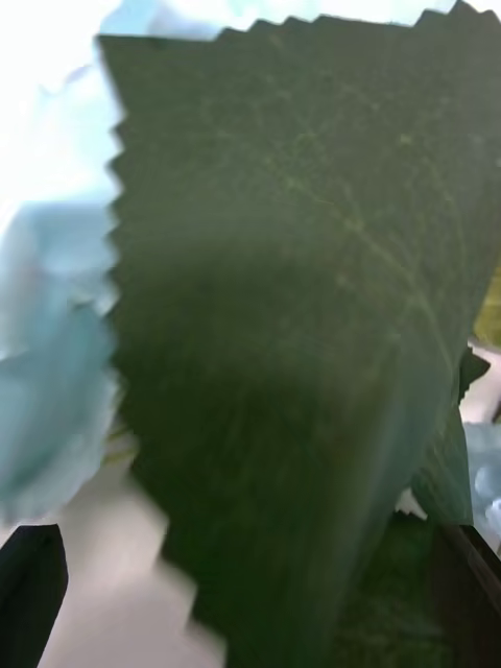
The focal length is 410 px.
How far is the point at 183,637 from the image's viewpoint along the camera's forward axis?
13.6 centimetres

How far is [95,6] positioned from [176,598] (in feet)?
0.62

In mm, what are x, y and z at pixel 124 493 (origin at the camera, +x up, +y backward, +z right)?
(-50, -127, -39)

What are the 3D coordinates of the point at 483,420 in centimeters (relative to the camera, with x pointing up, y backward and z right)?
(-4.0, -18.7, 10.8)

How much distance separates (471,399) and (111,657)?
17.0 centimetres

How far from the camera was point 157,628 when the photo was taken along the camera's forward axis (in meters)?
0.13

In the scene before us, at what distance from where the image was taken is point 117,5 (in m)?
0.12

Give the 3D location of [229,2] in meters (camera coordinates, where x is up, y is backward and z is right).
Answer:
(0.114, -0.139, -0.007)

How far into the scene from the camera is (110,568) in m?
0.13

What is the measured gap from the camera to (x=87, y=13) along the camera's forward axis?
12.2 centimetres

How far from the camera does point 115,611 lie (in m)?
0.13

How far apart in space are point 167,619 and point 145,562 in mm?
22

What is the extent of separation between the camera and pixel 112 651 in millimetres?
127

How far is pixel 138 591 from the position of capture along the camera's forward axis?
0.425 feet

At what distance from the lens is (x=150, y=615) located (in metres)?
0.13
